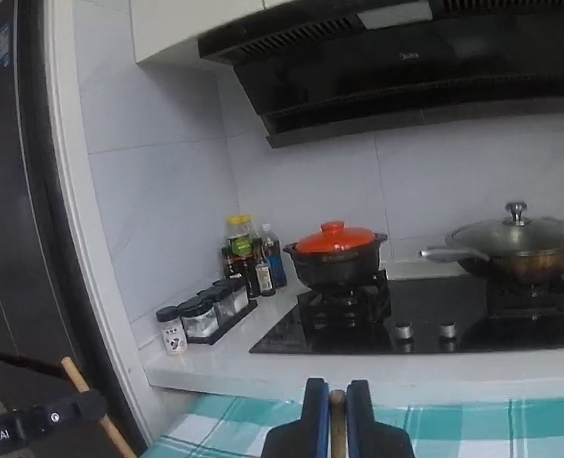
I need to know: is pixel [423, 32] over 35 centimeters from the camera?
yes
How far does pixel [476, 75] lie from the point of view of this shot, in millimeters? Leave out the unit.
859
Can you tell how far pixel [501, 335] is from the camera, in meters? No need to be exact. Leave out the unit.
0.68
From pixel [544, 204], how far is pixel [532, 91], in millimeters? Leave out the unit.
320
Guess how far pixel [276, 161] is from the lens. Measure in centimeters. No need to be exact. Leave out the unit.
128
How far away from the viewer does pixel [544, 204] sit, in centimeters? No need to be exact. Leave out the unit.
97
